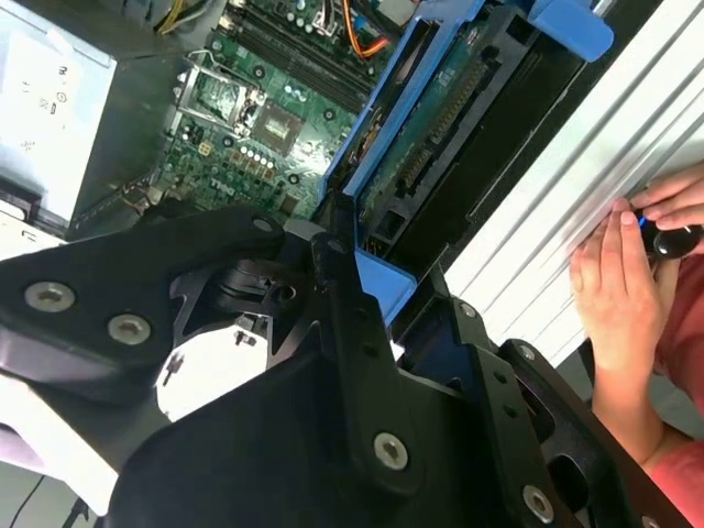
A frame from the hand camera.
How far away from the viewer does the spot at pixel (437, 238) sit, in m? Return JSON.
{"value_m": 0.128}

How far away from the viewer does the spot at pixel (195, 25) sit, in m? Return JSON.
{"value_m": 0.395}

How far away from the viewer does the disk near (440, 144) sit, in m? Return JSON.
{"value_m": 0.117}

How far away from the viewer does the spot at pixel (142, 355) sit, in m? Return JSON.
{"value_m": 0.064}

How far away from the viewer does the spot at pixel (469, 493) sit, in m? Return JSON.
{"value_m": 0.070}

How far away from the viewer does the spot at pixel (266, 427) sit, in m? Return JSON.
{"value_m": 0.067}

